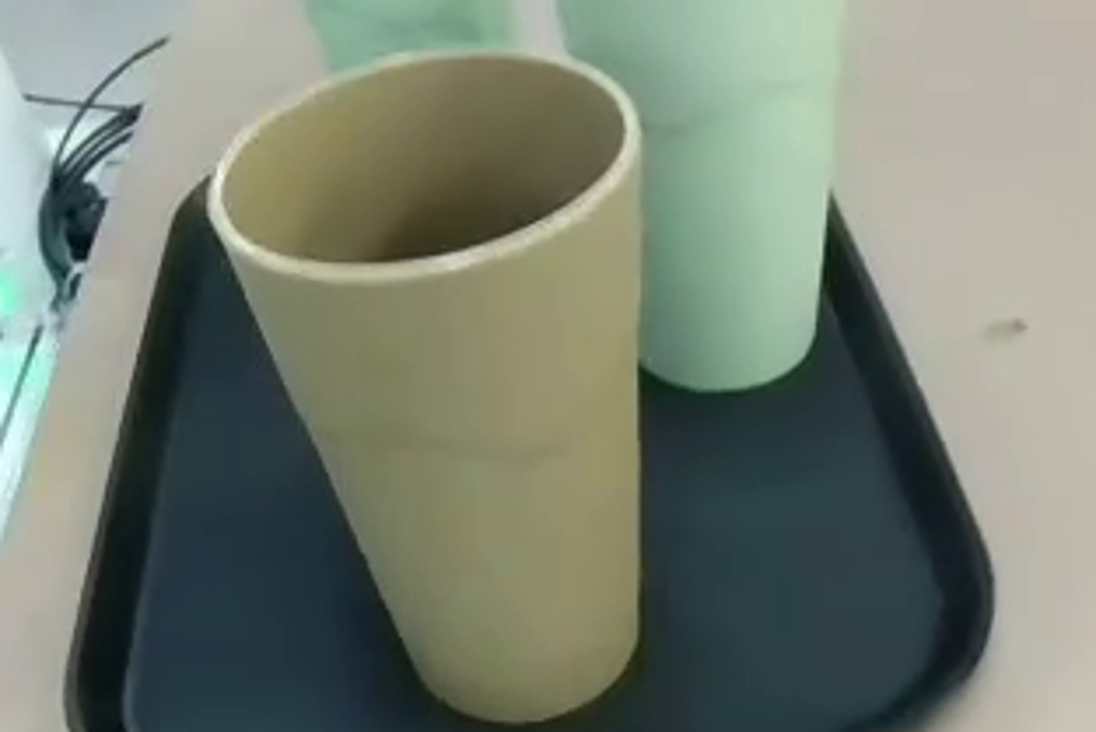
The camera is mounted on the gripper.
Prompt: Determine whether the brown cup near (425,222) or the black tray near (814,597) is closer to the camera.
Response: The brown cup sits closer.

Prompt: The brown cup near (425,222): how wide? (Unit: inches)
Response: I'd estimate 2.8 inches.

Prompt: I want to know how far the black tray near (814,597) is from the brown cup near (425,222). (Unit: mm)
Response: Approximately 150 millimetres.

